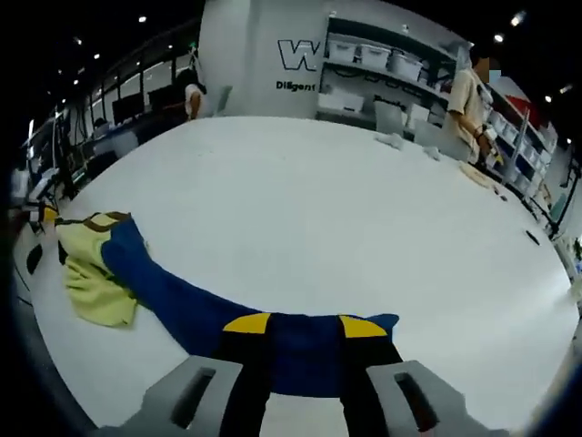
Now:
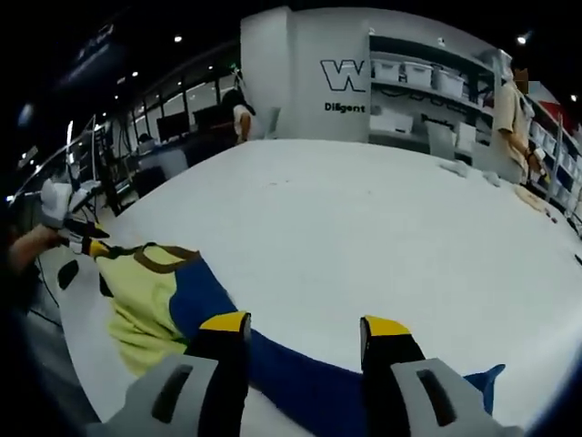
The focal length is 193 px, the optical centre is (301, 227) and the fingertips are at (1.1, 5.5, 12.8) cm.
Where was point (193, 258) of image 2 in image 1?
[125, 219]
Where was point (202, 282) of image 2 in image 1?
[129, 236]
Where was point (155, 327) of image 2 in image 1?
[94, 271]
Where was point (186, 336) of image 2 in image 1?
[114, 274]
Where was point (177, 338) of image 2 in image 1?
[109, 277]
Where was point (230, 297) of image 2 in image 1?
[147, 245]
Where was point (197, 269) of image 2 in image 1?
[127, 226]
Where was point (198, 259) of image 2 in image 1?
[129, 220]
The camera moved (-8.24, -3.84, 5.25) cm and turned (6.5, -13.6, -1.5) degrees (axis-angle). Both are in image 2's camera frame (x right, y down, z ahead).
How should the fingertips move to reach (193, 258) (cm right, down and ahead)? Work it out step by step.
Same point in image 1: (125, 219)
Lens distortion: too large to triangulate
Estimated depth ≈ 24.2 cm
Right of the camera ≈ -15.5 cm
Down from the camera ≈ 4.3 cm
From the fingertips = (right, down, depth) - fingertips = (-15.5, 4.3, 24.2) - (1.1, 5.5, 12.8) = (-16.6, -1.2, 11.4) cm
Between the fingers? no
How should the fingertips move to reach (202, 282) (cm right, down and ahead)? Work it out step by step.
Same point in image 1: (129, 236)
Lens distortion: too large to triangulate
Estimated depth ≈ 19.7 cm
Right of the camera ≈ -11.6 cm
Down from the camera ≈ 6.4 cm
From the fingertips = (right, down, depth) - fingertips = (-11.6, 6.4, 19.7) - (1.1, 5.5, 12.8) = (-12.7, 0.9, 6.9) cm
Between the fingers? no
